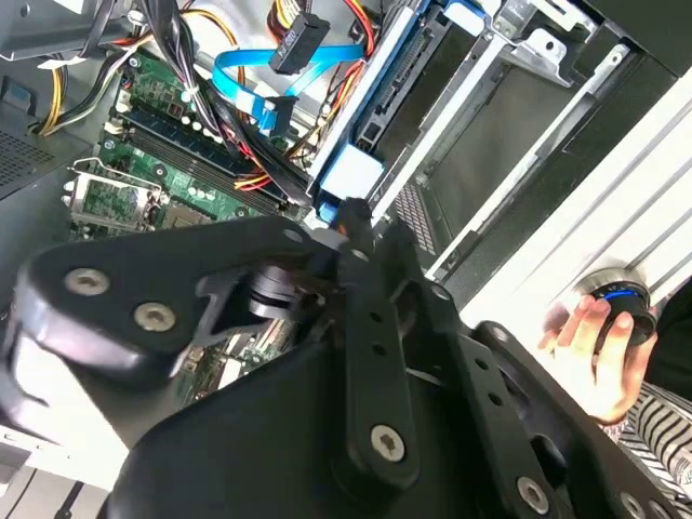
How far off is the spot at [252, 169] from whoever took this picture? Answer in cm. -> 31.5
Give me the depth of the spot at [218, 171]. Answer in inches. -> 13.5
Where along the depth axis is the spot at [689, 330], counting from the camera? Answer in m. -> 0.647
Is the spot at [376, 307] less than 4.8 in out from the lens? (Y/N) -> Y
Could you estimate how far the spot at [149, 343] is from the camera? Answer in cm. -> 6.4
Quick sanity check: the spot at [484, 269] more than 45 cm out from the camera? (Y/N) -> N
